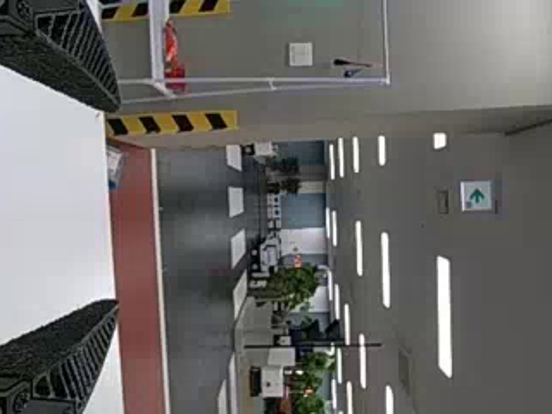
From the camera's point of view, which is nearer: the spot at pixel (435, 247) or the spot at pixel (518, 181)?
the spot at pixel (518, 181)
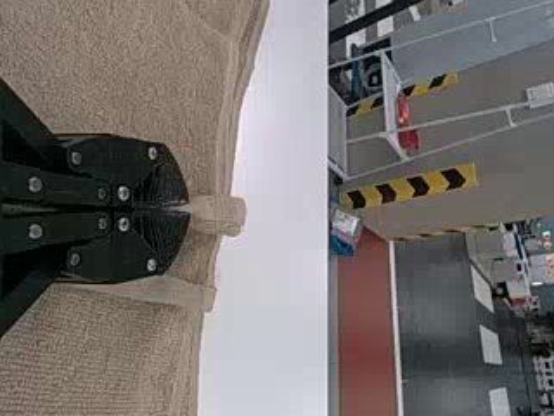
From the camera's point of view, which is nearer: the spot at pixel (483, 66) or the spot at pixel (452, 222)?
the spot at pixel (483, 66)
